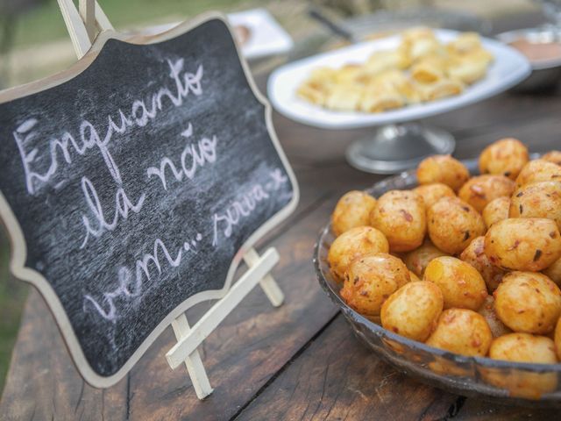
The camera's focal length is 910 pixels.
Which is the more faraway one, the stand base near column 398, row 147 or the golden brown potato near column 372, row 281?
the stand base
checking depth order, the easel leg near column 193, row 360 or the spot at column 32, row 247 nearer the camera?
the spot at column 32, row 247
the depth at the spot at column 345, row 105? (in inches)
37.4 in
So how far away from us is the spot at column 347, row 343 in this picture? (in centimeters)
67.4 cm
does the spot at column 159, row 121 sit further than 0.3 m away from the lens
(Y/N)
Y
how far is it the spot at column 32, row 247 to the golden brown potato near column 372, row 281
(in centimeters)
22.0 cm
